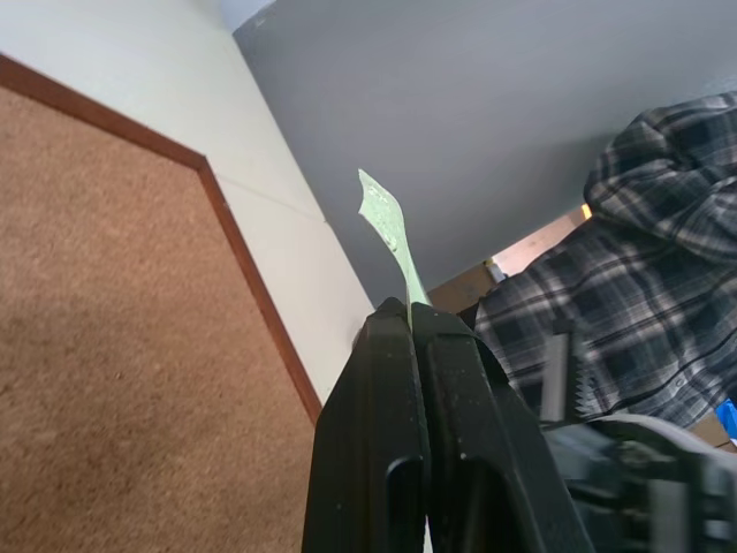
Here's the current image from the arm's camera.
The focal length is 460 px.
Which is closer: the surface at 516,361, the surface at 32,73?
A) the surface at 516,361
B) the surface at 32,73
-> B
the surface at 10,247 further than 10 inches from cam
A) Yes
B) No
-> B
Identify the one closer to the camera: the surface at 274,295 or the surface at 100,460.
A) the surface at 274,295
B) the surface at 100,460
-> B
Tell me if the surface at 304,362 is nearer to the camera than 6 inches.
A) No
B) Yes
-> A
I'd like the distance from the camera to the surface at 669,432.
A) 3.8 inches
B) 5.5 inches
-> B
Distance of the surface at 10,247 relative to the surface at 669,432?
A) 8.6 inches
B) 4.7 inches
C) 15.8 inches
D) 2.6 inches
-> A
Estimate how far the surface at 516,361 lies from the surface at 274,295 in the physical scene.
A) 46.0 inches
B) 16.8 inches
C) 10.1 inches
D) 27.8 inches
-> B
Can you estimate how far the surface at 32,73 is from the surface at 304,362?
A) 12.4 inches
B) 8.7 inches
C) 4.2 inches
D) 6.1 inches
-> B
